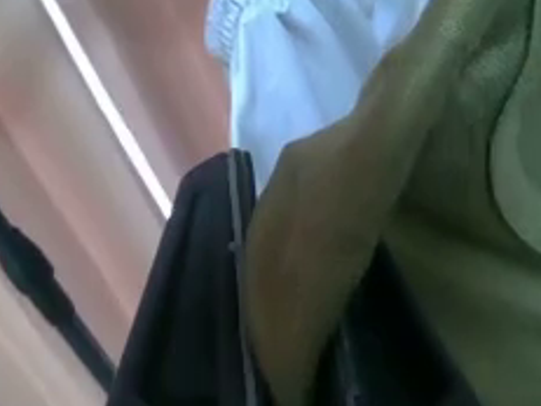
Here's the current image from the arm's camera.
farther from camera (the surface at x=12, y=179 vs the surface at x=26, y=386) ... surface at x=26, y=386
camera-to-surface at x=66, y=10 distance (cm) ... 81
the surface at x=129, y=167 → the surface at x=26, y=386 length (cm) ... 38
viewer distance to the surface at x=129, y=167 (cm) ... 93
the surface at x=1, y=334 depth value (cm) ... 101
